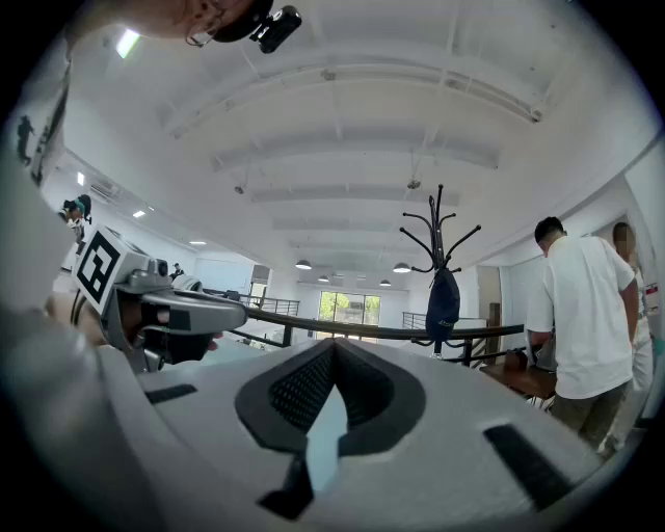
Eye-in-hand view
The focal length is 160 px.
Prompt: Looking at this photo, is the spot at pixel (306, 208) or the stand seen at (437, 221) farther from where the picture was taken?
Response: The spot at pixel (306, 208).

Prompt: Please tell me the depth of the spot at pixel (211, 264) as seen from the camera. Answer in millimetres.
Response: Around 6681 mm.

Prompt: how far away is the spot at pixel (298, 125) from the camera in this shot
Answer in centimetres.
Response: Around 216.6 cm.

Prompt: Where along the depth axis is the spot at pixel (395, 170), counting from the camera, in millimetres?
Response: Around 2987 mm.

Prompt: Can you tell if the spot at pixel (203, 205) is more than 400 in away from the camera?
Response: No.

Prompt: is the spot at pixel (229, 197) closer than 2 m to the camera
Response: No.

